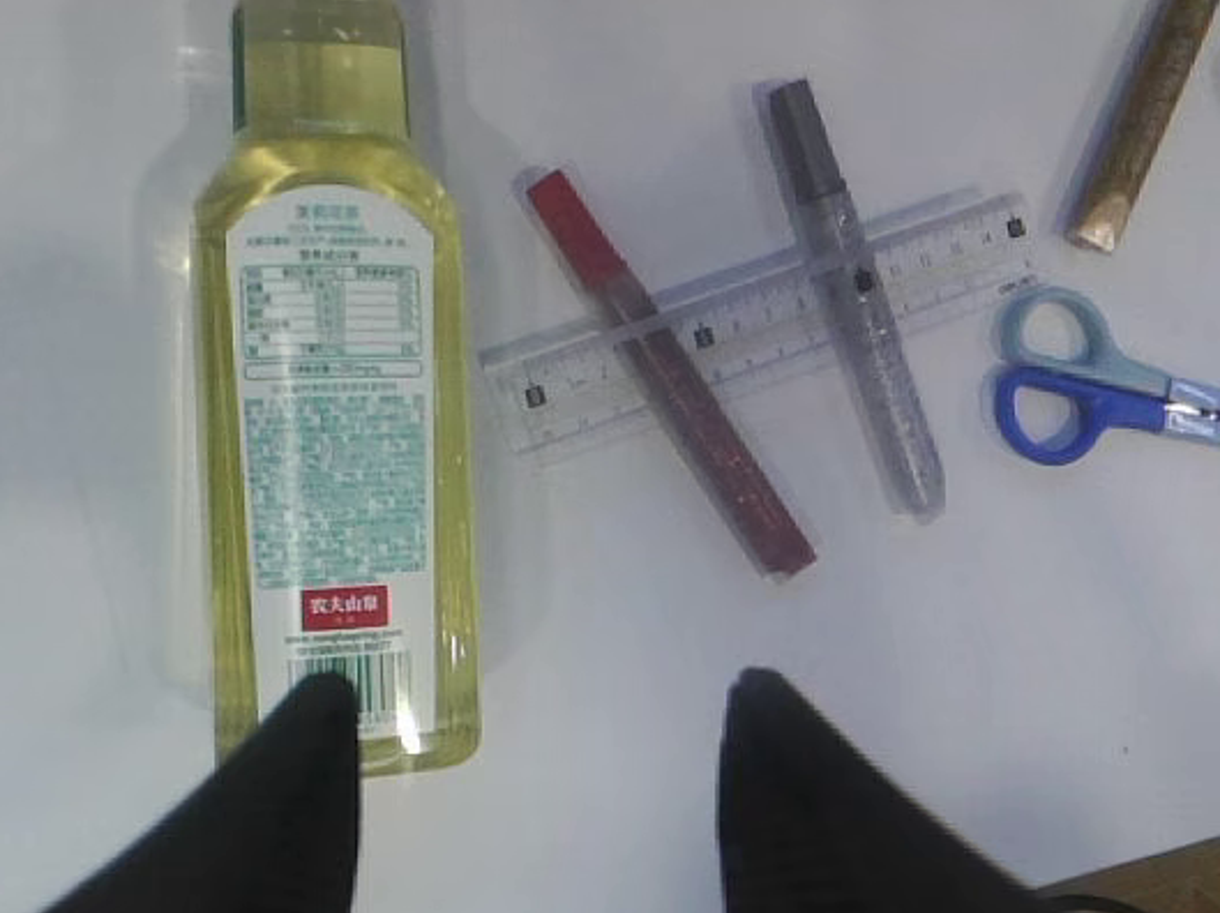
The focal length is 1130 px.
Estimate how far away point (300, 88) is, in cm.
25.8
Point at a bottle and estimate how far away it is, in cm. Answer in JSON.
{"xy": [333, 390], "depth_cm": 24.1}
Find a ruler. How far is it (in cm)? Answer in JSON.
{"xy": [953, 257], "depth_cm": 32.7}
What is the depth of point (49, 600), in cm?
28.8
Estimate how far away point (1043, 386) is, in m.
0.341
